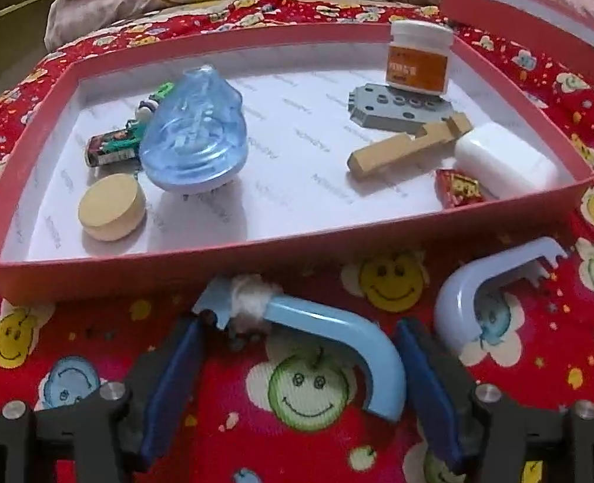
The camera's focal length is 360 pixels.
Estimate how far the white case at x=506, y=167 lies from the wooden disc at x=112, y=208 in the physical scene. Answer in a sentence. Answer: The actual distance between the wooden disc at x=112, y=208 and the white case at x=506, y=167 is close to 6.9 in.
Estimate how far the red shallow box at x=288, y=252 lies from the spot at x=105, y=46 in the physical scene. Answer in a sentence. Answer: The actual distance between the spot at x=105, y=46 and the red shallow box at x=288, y=252 is close to 16.1 in.
Estimate how far the red box lid at x=535, y=20 lies from the wooden block at x=406, y=149 in the physical scene. Answer in a sentence. Answer: The actual distance between the wooden block at x=406, y=149 and the red box lid at x=535, y=20 is close to 14.6 in.
